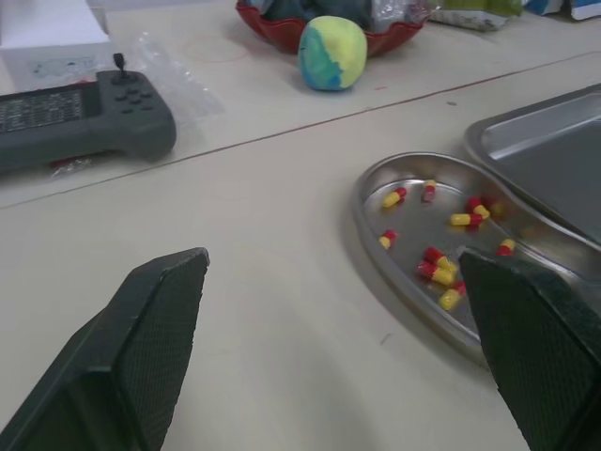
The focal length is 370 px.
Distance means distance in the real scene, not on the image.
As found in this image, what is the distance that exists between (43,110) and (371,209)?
0.242 metres

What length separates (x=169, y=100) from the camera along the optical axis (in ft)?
1.044

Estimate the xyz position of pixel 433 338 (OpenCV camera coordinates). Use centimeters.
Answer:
(6.5, 5.6, 18.5)

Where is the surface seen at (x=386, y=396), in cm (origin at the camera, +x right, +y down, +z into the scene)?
(3.7, 7.4, 16.2)

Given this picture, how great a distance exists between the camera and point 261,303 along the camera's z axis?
19.1 centimetres

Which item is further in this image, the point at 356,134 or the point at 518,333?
the point at 356,134

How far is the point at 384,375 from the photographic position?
0.169 m

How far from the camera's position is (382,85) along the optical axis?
38.9 cm

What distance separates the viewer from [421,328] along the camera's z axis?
7.44 inches

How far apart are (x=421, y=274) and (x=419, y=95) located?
0.238 meters

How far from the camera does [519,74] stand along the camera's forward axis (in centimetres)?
43.2

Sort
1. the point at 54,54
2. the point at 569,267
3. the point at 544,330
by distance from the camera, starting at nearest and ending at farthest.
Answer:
the point at 544,330 → the point at 569,267 → the point at 54,54

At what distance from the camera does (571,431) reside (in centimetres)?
6.1

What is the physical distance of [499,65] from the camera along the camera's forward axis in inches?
17.74

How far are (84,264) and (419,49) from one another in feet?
1.503

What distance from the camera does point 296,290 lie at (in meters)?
0.198

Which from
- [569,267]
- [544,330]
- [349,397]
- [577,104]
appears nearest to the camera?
[544,330]

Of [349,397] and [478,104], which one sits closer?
[349,397]

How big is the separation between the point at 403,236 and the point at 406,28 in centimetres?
28.8

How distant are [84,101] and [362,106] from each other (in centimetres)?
23.6

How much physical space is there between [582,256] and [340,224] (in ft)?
0.467

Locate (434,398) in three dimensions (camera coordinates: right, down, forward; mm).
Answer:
(58, 75, 161)

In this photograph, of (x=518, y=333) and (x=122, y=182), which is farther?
(x=122, y=182)
